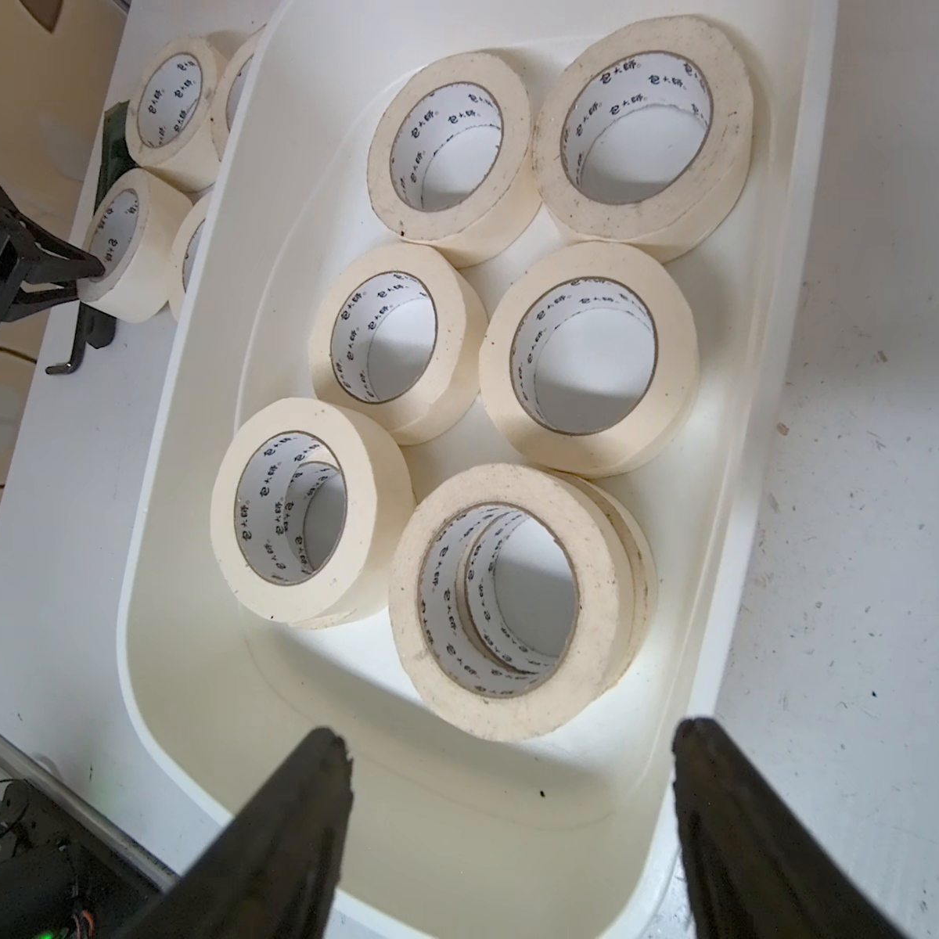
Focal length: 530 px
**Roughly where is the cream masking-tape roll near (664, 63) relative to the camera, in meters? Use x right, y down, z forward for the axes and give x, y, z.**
(0.091, -0.199, 0.282)

